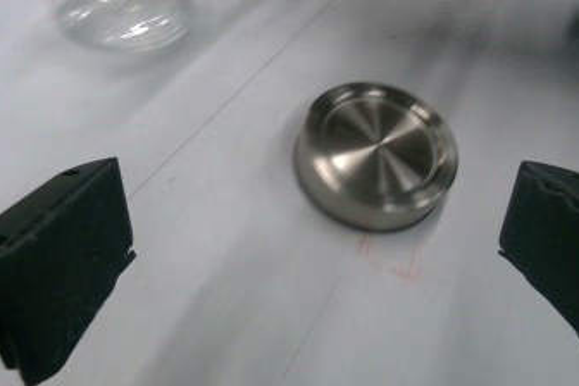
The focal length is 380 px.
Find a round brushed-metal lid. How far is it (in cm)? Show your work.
Position in the image: (374, 154)
Edges: (303, 127), (448, 188)
Apparent span = √((448 - 303)² + (188 - 127)²) = 157 px
Physical span ≈ 7.0 cm
Depth = focal length · physical span / apparent span = 380 · 7.0 / 157 = 16.9 cm
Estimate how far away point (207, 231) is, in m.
0.158
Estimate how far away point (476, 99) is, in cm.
22.1
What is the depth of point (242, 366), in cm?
13.5
